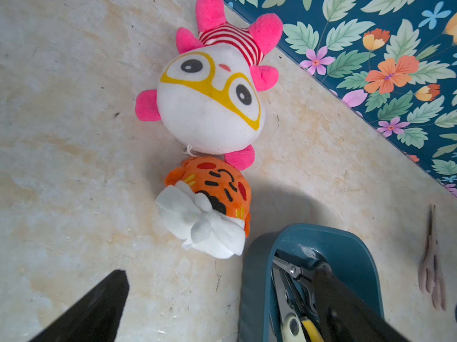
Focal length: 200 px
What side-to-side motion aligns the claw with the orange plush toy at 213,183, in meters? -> left by 0.010 meters
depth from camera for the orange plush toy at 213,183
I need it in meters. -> roughly 0.188 meters
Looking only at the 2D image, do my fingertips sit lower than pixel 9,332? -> no
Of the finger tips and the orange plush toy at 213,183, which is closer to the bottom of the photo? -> the finger tips
